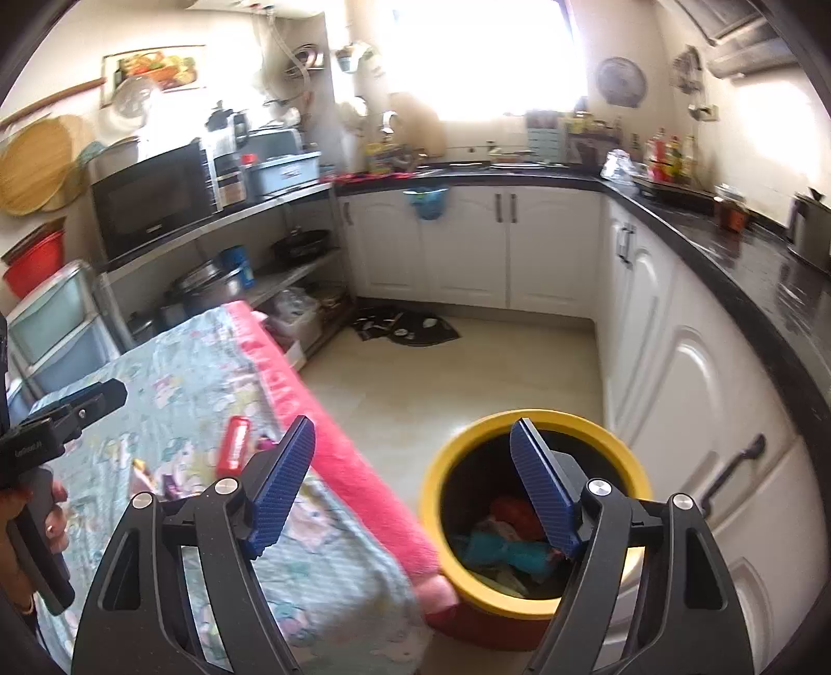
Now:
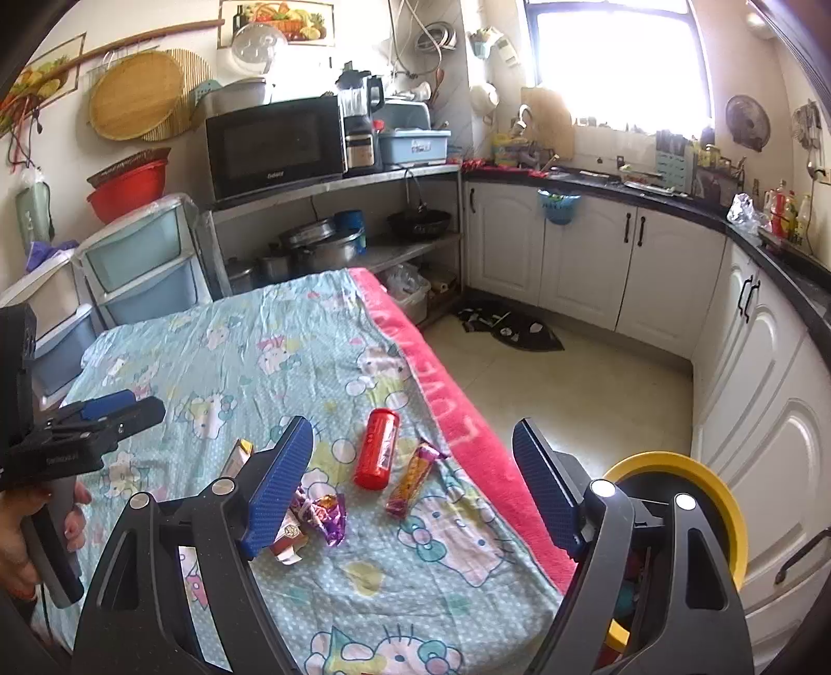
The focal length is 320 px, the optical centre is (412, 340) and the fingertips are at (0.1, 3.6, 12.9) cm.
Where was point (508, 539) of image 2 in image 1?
[336, 509]
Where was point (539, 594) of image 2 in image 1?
[366, 556]
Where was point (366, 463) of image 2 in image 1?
[222, 461]
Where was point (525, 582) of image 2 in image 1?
[355, 546]
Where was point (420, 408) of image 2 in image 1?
[269, 412]
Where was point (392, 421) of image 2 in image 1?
[245, 425]
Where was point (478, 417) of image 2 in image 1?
[318, 410]
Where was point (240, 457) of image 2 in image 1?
[138, 478]
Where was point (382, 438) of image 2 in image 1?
[235, 440]
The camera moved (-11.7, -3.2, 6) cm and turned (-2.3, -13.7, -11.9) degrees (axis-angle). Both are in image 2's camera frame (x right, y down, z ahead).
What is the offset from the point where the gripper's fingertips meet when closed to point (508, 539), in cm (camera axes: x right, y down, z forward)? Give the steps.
In image 1: (336, 509)
Lens distortion: too large to triangulate
Depth ≈ 22.3 cm
Right of the camera ≈ 8.1 cm
Down from the camera ≈ 16.8 cm
From the fingertips = (right, down, depth) - fingertips = (8.1, 16.8, 22.3) - (0.1, 3.6, 12.9) = (8.0, 13.2, 9.4) cm
Is that point where the fingertips would close? no
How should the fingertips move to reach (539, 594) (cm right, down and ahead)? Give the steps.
In image 1: (366, 556)
Lens distortion: too large to triangulate
Depth ≈ 17.5 cm
Right of the camera ≈ 10.0 cm
Down from the camera ≈ 19.9 cm
From the fingertips = (right, down, depth) - fingertips = (10.0, 19.9, 17.5) - (0.1, 3.6, 12.9) = (9.9, 16.3, 4.6) cm
Is that point where the fingertips would close? no
